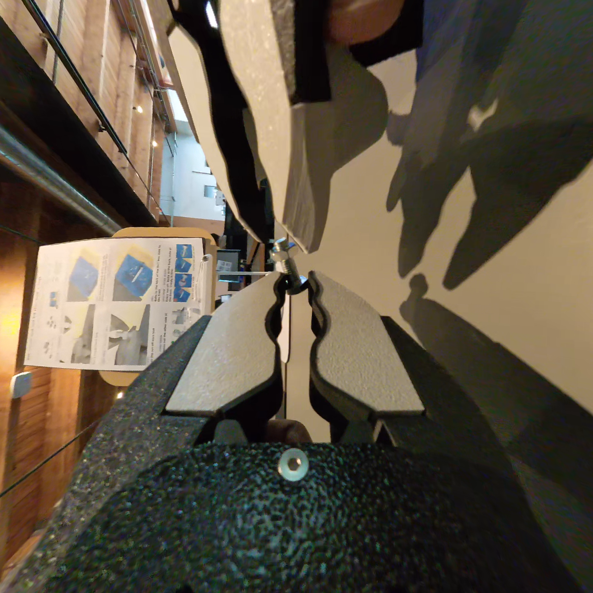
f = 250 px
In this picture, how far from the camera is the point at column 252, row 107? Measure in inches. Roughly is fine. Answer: 3 in
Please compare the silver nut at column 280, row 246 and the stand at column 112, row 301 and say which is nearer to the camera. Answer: The silver nut
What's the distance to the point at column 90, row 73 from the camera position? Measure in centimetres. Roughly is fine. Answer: 418 cm
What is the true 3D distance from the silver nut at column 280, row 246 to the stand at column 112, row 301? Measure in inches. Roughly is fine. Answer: 22 in
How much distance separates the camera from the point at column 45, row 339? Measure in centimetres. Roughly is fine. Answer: 56 cm
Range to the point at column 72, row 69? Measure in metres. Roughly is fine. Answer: 3.28 m
